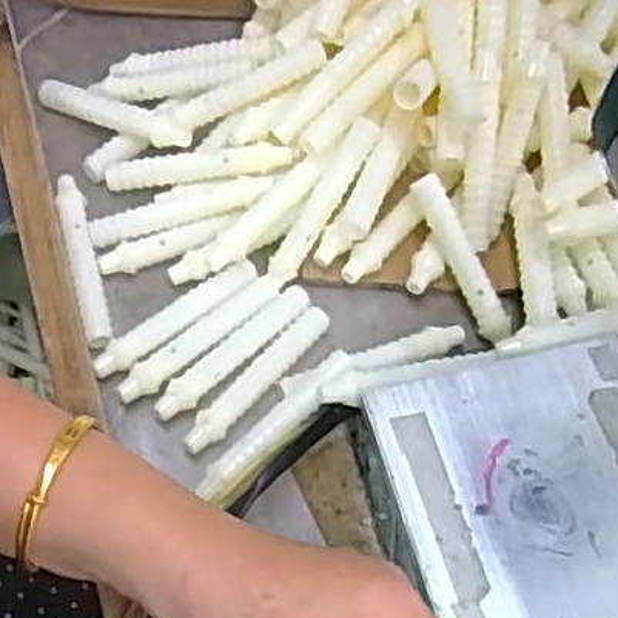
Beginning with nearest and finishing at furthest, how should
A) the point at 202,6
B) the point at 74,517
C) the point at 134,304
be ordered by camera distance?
the point at 74,517
the point at 134,304
the point at 202,6

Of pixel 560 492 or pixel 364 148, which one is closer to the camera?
pixel 560 492

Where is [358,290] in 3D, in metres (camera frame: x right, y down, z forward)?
(0.024, -0.008, 0.462)

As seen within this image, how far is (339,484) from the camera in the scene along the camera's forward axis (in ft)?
1.360

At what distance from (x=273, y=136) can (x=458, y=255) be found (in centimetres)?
10.8

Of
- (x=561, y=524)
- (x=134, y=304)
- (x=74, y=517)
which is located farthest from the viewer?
(x=134, y=304)

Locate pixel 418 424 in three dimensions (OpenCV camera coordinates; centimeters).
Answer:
(4.5, 4.9, 38.3)

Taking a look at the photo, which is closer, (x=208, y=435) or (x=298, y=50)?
(x=208, y=435)

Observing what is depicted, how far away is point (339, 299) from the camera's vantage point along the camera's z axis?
1.504 ft

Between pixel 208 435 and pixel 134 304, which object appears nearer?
pixel 208 435

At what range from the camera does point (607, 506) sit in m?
0.374

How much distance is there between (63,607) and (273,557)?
0.223 m

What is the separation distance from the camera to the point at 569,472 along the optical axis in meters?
0.379

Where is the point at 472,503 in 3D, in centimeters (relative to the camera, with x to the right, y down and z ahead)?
(6.6, 7.9, 36.9)

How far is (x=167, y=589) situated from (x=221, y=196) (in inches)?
9.00

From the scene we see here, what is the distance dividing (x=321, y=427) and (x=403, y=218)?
121 mm

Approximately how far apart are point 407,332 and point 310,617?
20.0 cm

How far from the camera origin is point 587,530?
0.369 m

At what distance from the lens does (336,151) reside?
44.7cm

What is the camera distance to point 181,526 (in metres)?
0.287

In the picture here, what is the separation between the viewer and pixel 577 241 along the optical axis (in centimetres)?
44.2

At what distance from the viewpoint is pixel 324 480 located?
0.413 m

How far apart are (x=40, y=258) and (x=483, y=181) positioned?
216 millimetres
